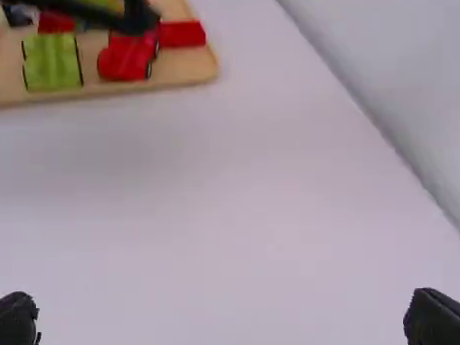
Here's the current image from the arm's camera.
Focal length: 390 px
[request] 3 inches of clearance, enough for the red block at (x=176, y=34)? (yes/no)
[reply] Yes.
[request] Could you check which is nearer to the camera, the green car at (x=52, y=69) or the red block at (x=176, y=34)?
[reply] The green car.
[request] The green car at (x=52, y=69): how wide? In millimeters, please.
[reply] 58 millimeters.
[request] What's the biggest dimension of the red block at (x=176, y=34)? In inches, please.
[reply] 2.5 inches.
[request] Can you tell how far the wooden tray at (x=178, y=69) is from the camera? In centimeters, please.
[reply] 50.6 centimeters.
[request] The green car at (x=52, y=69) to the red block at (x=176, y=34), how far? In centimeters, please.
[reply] 16.8 centimeters.
